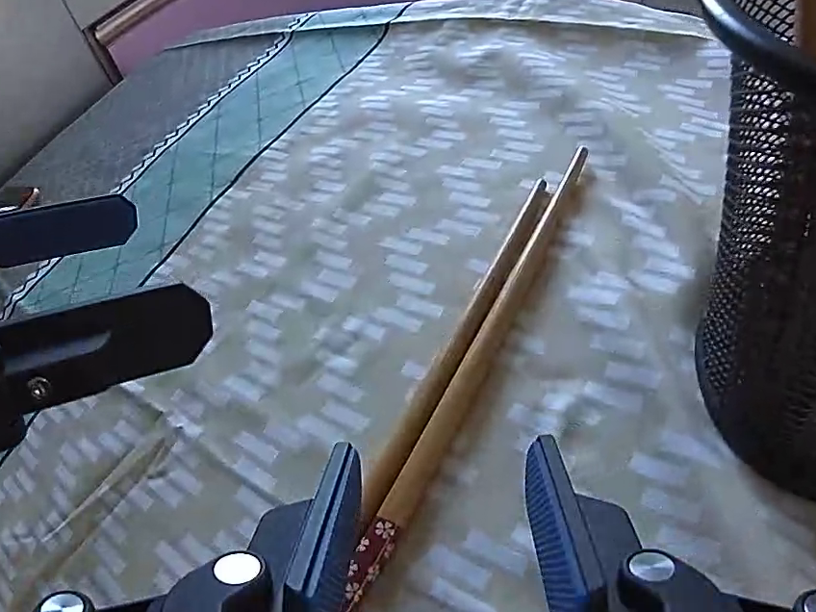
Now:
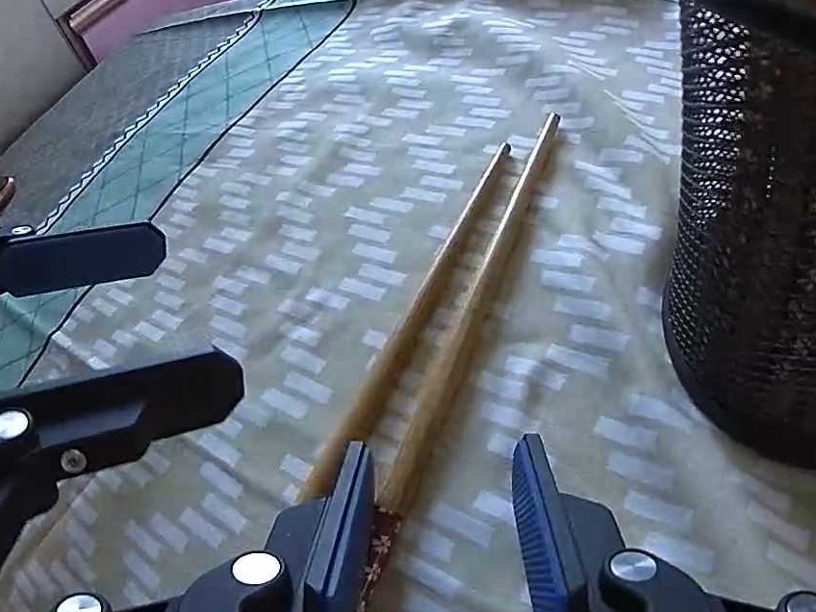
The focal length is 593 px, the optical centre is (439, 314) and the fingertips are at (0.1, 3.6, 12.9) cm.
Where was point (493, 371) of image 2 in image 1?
[527, 404]
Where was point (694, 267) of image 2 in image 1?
[730, 308]
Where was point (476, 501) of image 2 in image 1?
[513, 533]
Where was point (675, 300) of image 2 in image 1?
[710, 342]
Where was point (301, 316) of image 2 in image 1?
[338, 344]
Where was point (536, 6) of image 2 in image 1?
[567, 38]
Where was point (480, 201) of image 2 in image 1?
[518, 236]
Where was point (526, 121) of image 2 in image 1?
[560, 157]
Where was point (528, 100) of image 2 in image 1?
[562, 135]
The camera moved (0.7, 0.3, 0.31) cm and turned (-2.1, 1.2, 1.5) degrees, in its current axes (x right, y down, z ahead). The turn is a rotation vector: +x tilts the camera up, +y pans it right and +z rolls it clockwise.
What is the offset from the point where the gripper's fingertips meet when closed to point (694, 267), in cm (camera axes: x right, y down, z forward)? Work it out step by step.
Match in image 1: (730, 308)
Lens distortion: too large to triangulate
Estimated depth ≈ 11.0 cm
Right of the camera ≈ 5.1 cm
Down from the camera ≈ -0.9 cm
Offset = (right, down, depth) - fingertips = (5.1, -0.9, 11.0) - (0.1, 3.6, 12.9) = (5.0, -4.5, -1.9) cm
Between the fingers? no
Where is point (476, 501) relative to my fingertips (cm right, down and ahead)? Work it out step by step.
Match in image 1: (513, 533)
Lens distortion: too large to triangulate
Estimated depth ≈ 12.7 cm
Right of the camera ≈ 0.8 cm
Down from the camera ≈ 4.2 cm
Offset = (right, down, depth) - fingertips = (0.8, 4.2, 12.7) - (0.1, 3.6, 12.9) = (0.7, 0.6, -0.2) cm
Between the fingers? yes
